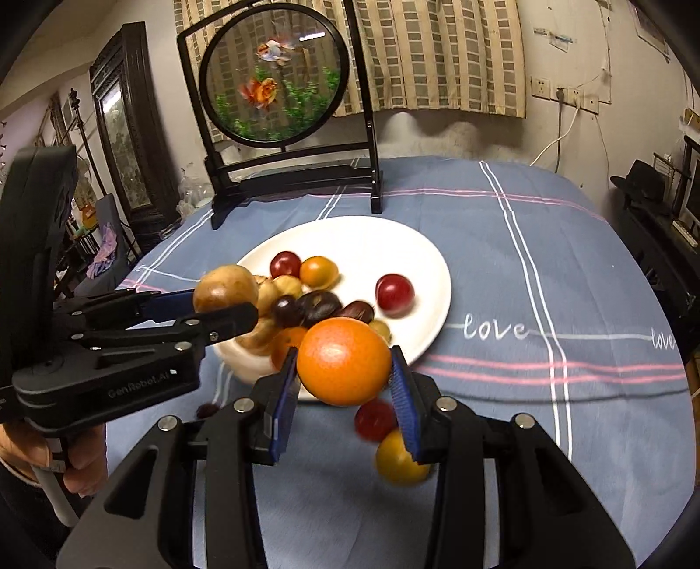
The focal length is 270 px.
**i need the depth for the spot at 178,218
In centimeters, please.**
124.2

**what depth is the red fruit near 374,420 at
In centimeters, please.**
17.0

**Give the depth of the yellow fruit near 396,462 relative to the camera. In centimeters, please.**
14.0

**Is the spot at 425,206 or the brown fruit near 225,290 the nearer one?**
brown fruit near 225,290

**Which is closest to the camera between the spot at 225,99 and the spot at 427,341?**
spot at 427,341

